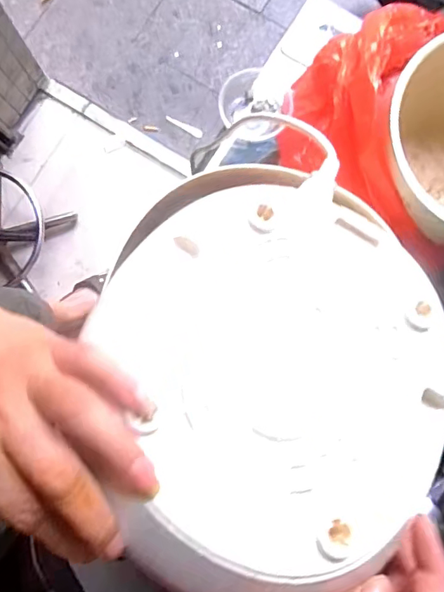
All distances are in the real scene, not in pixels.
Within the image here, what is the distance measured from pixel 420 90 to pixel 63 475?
50.9 centimetres

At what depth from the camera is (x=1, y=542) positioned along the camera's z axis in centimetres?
68.0

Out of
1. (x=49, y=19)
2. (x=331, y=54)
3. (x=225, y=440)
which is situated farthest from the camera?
(x=49, y=19)

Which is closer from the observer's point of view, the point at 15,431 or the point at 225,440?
the point at 15,431

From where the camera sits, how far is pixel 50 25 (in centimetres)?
152.5

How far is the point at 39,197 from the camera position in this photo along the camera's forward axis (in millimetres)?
1381

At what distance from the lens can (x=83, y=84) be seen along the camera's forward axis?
1477 millimetres

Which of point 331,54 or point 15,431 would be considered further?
point 331,54

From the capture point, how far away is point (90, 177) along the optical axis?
4.587 feet

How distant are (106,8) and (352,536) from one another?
170.5cm

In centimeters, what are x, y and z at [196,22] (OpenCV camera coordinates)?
(-8.9, -90.5, 153.7)

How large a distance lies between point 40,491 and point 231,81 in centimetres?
43.4

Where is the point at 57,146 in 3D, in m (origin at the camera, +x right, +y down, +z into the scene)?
(-0.480, -0.438, 1.373)

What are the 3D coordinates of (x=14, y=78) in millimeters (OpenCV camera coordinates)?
(-563, -591, 1258)

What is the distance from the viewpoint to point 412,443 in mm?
295

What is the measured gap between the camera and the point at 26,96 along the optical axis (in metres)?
1.34

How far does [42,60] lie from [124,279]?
4.995ft

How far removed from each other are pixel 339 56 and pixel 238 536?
43.1cm

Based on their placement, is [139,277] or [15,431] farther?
[139,277]

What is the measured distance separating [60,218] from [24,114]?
327 mm

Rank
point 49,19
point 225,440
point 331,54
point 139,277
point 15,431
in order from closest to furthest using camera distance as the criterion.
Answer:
point 15,431
point 225,440
point 139,277
point 331,54
point 49,19

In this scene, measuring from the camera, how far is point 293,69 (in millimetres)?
563

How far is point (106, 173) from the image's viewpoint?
140.0 centimetres
